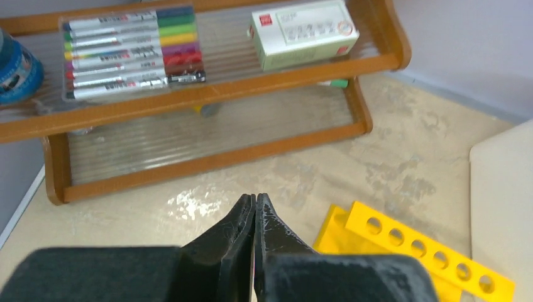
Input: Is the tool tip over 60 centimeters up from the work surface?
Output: No.
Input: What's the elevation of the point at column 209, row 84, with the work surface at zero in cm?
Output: 15.6 centimeters.
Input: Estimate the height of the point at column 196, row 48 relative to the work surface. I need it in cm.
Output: 16.7 centimeters.
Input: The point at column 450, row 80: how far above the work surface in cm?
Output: 2.0 centimeters.
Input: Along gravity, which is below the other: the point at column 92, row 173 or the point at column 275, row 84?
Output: The point at column 92, row 173.
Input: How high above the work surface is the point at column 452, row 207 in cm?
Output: 0.0 centimeters.
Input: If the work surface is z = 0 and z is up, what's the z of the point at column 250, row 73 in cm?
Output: 15.4 centimeters.
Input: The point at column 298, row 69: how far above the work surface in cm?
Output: 15.8 centimeters.
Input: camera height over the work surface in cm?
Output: 43.3 centimeters.
